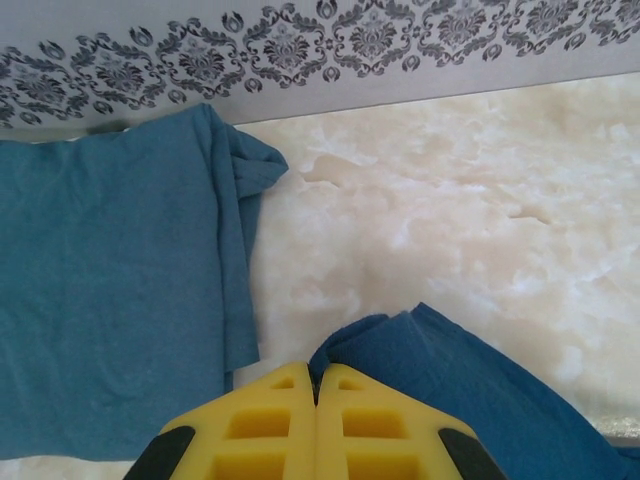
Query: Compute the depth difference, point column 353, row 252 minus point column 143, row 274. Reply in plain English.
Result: Along the optical axis, point column 353, row 252 is offset behind point column 143, row 274 by 42mm.
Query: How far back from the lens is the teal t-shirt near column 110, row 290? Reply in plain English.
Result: The picture puts the teal t-shirt near column 110, row 290 at a depth of 248mm.
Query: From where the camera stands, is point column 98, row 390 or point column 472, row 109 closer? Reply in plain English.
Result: Between point column 98, row 390 and point column 472, row 109, the one more in the foreground is point column 98, row 390.
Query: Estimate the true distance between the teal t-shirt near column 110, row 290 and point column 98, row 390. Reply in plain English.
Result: Measured point to point, the teal t-shirt near column 110, row 290 and point column 98, row 390 are 60mm apart.
